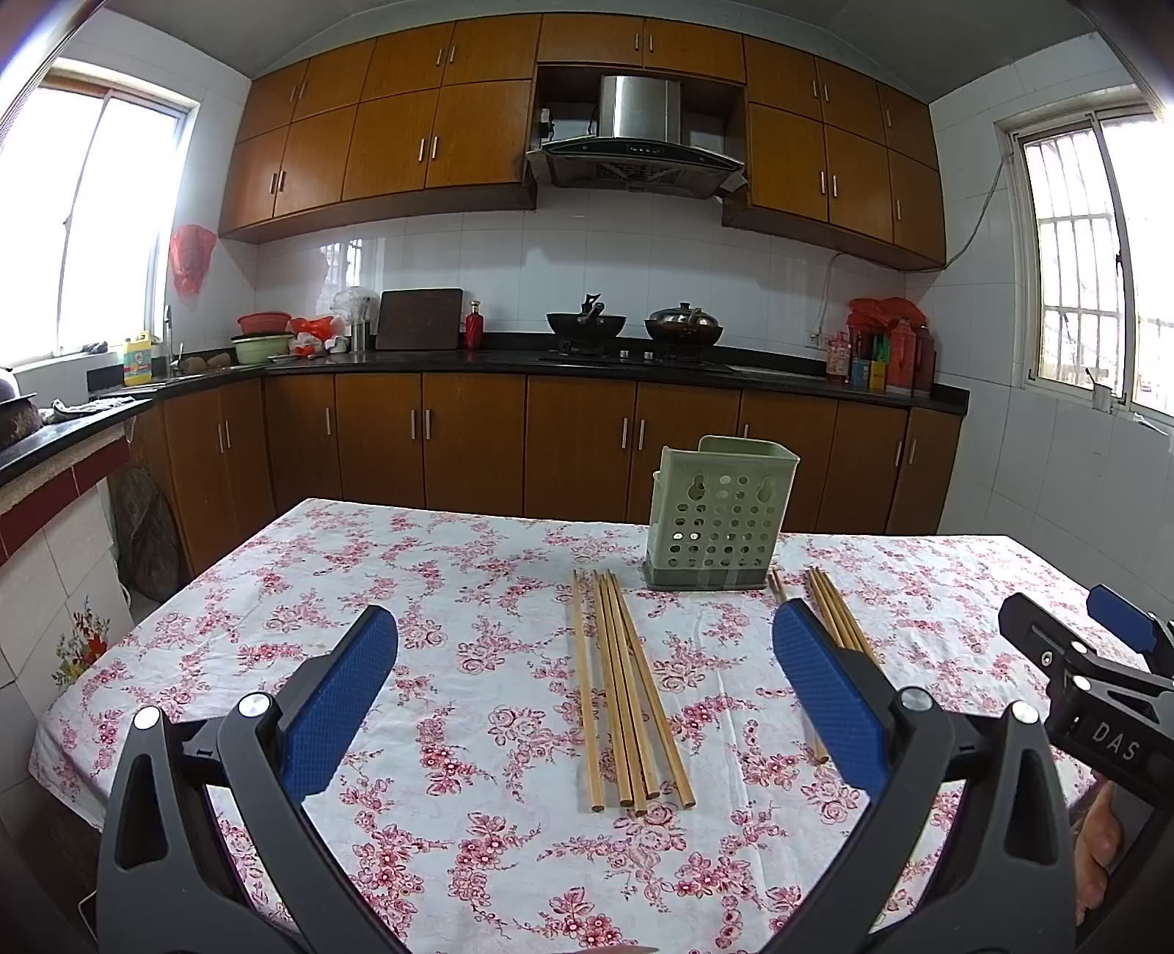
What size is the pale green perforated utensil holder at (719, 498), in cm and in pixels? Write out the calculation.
Actual size ≈ 15.4 cm
Edge pixels: (712, 589), (730, 437)
Size in pixels = √((730 - 712)² + (589 - 437)²) = 153 px
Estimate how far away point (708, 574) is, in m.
0.425
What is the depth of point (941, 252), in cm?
147.8
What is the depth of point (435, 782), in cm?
20.0
